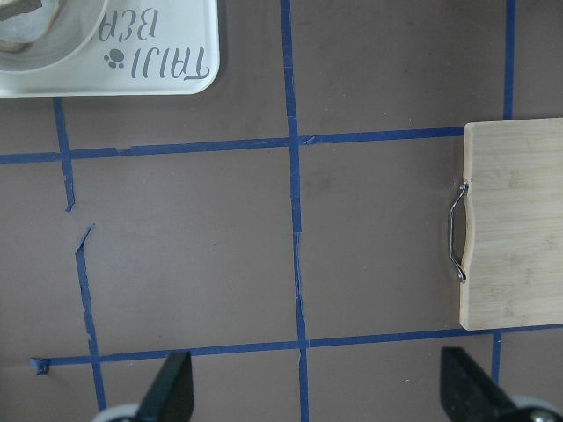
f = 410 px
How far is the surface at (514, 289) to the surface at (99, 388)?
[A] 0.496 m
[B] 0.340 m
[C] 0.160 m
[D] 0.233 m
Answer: A
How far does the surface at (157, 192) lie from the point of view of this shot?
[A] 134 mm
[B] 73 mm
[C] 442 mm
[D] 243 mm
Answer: C
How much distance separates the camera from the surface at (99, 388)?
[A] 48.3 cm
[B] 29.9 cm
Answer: A
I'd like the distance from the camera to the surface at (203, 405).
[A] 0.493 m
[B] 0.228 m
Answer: A
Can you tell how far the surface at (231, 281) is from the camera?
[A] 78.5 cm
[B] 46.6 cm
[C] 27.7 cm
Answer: B
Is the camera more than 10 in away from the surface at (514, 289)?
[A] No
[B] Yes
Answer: B
